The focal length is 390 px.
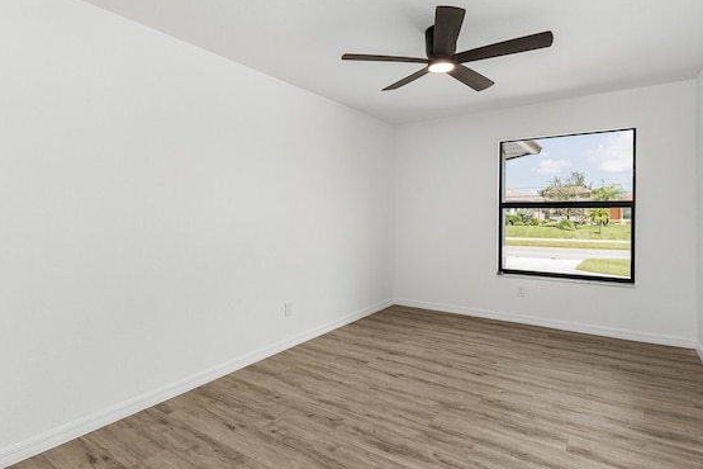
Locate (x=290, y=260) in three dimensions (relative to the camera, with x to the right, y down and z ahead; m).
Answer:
(-0.58, 0.25, 3.81)

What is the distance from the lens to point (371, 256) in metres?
5.02

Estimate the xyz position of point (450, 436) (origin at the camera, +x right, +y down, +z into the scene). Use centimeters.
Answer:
(58, 118, 227)

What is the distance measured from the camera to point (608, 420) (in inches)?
94.3

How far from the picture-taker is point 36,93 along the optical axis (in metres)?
2.16

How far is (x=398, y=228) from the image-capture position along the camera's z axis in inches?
214

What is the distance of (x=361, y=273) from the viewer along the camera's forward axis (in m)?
4.86

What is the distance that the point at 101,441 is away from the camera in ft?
7.58

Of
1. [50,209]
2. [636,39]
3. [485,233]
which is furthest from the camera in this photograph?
[485,233]

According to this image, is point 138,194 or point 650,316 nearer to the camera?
point 138,194

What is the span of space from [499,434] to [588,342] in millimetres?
2143

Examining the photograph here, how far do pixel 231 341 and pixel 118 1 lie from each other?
247 centimetres

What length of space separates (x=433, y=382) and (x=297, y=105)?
2.80m

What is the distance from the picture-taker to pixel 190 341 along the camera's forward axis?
9.71 ft

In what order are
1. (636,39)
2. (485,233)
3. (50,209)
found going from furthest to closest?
(485,233)
(636,39)
(50,209)

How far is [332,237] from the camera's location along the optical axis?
435 centimetres

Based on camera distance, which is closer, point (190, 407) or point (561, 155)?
point (190, 407)

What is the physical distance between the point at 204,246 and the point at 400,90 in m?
2.37

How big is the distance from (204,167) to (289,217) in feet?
3.26

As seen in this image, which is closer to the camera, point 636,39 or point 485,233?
point 636,39

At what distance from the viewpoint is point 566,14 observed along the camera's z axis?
2326mm

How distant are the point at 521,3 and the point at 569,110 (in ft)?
7.68

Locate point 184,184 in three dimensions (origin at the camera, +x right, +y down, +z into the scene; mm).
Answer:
(-1215, -368, 2881)
